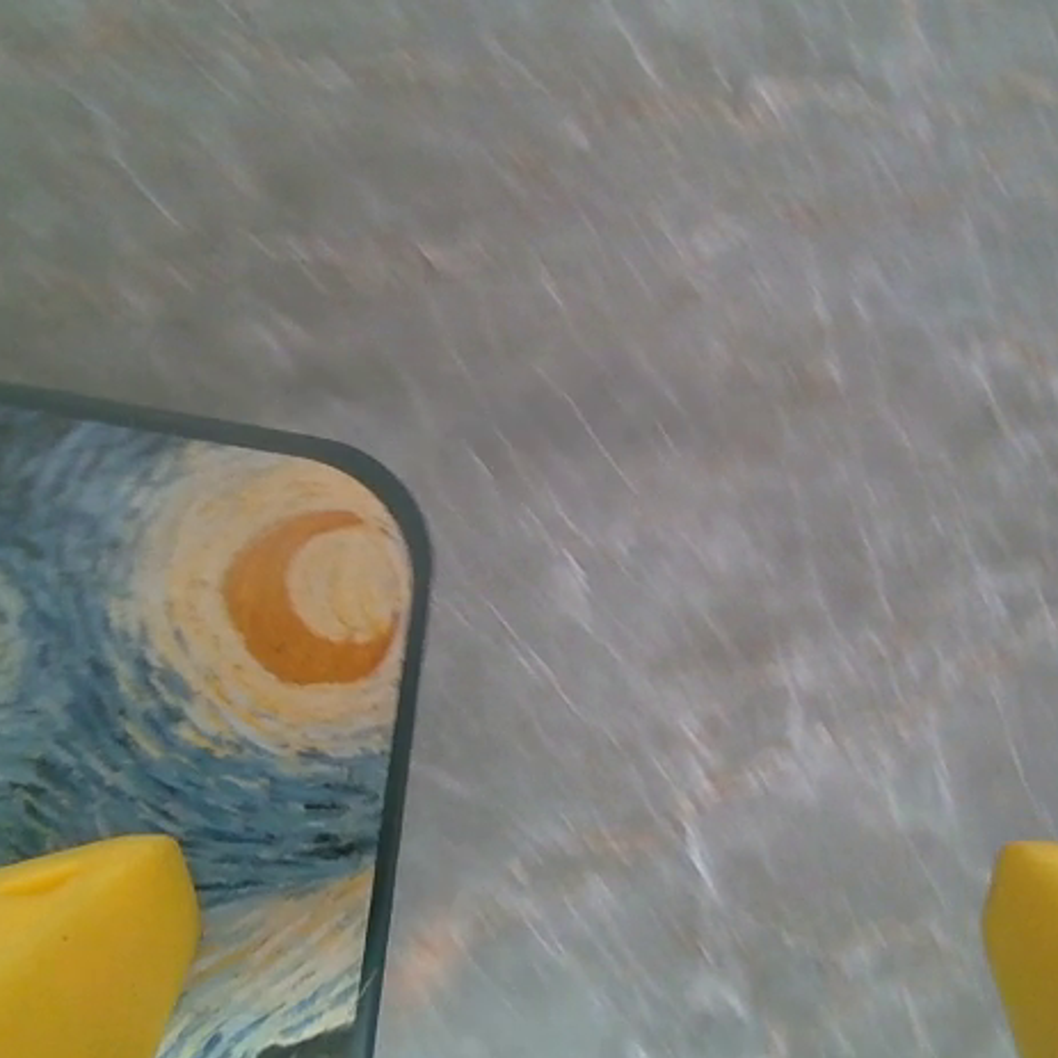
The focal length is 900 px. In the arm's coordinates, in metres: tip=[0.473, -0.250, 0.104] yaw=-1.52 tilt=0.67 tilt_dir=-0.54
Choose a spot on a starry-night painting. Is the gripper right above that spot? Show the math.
Starry-night painting: pixel (135, 622)
Going straight down, the gripper lands at: (408, 768)
Gap right in the image ≈ -0.050 m
Gap up in the image ≈ 0.029 m
Image right, in the arm's axes = (cos(yaw), sin(yaw)) = (cos(-1.52), sin(-1.52)) = (0.051, -0.999)
Image up, in the arm's axes = (-sin(yaw), cos(yaw)) = (0.999, 0.051)
Move = gap right · image right + gap up · image up = -0.050 · (0.051, -0.999) + 0.029 · (0.999, 0.051) = (0.026, 0.051) m
Goal = tip + move = (0.473, -0.250) + (0.026, 0.051) = (0.499, -0.199) m
Distance to move = √(0.026² + 0.051²) = 0.057 m
Lined up (within 0.02 m)? 0.057 ≥ 0.02, so no
